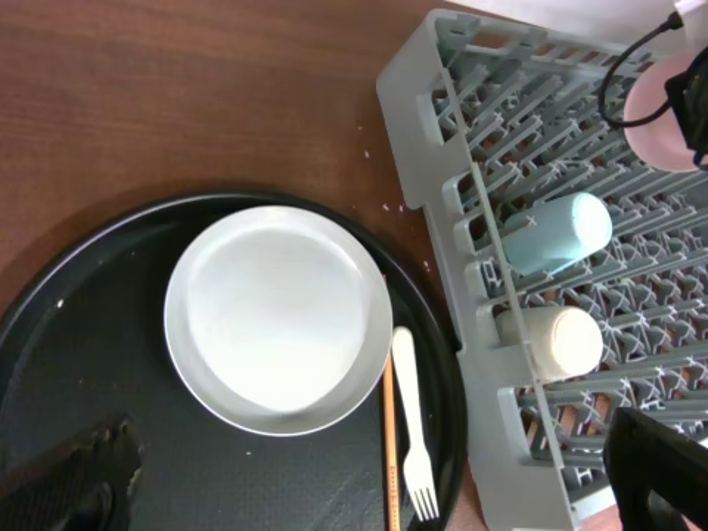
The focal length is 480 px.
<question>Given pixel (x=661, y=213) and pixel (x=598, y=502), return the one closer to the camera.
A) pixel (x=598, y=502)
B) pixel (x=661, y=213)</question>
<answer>A) pixel (x=598, y=502)</answer>
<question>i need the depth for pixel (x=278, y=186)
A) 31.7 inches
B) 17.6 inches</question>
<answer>B) 17.6 inches</answer>
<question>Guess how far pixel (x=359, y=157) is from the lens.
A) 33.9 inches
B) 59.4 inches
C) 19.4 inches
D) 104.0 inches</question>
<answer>C) 19.4 inches</answer>
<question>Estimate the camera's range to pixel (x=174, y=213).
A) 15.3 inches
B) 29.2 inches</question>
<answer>A) 15.3 inches</answer>
